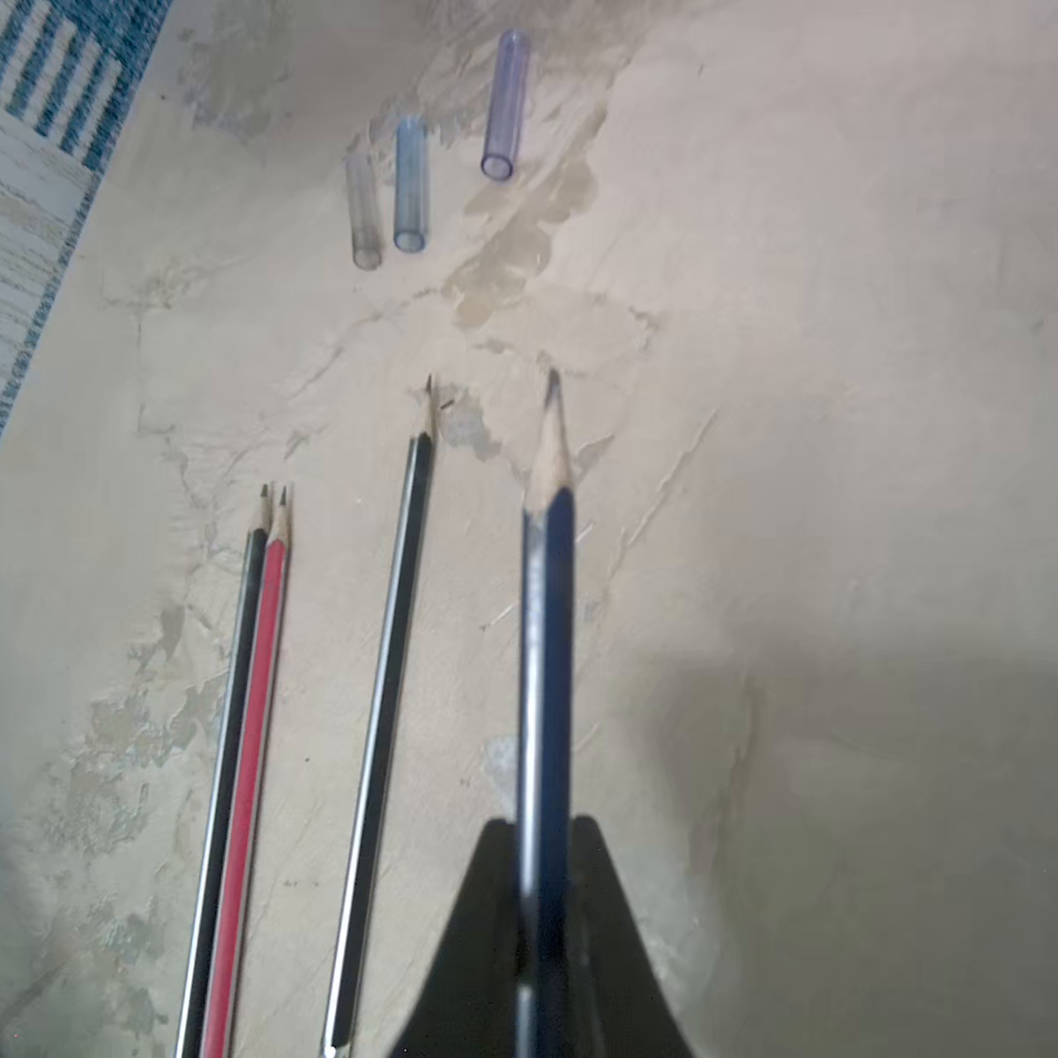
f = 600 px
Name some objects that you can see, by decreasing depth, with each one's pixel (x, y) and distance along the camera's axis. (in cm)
- black pencil: [193, 1006], 17.5 cm
- black pencil: [543, 800], 7.8 cm

